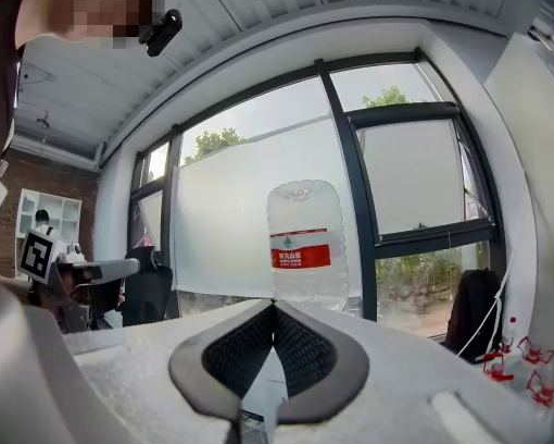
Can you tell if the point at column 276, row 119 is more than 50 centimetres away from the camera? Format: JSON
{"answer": true}
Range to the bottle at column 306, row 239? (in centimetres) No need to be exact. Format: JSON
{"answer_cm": 41}
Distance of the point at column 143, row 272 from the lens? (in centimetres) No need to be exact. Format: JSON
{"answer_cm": 89}
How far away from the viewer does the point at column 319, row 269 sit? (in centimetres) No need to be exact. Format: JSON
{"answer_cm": 40}
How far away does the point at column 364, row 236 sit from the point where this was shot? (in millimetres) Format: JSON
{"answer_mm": 819}
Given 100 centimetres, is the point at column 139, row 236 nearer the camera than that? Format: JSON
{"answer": false}
